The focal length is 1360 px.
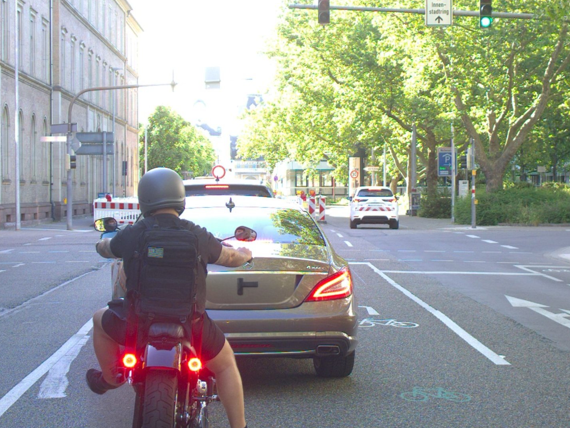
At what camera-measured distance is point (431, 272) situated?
81.6 feet

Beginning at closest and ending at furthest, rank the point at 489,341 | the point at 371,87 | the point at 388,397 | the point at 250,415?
1. the point at 250,415
2. the point at 388,397
3. the point at 489,341
4. the point at 371,87

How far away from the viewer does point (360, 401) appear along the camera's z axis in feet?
31.9

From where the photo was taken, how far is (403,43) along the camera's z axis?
6034cm

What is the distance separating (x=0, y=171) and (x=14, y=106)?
98.2 inches

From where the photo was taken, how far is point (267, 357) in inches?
389

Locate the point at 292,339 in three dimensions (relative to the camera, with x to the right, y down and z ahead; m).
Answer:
(0.06, 0.87, 9.58)

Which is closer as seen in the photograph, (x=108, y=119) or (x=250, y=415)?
(x=250, y=415)

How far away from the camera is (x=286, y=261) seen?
383 inches

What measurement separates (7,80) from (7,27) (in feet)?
6.10

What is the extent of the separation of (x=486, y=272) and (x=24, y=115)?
29744 mm

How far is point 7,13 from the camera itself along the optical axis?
4805 centimetres

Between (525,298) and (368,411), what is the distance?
10278 mm

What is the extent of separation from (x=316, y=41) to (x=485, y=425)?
66038 mm

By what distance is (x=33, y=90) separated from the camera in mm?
53158

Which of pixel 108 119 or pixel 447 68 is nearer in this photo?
pixel 447 68

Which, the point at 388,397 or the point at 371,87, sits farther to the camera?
the point at 371,87

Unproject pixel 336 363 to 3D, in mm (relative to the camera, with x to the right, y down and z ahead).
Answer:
(394, 1146, 10502)

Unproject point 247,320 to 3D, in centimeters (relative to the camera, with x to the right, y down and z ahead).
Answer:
(-27, 76, 974)

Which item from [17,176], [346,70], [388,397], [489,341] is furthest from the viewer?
[346,70]

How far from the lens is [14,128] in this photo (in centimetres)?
4875

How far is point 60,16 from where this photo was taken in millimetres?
58994

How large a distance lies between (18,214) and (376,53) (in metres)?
26.1
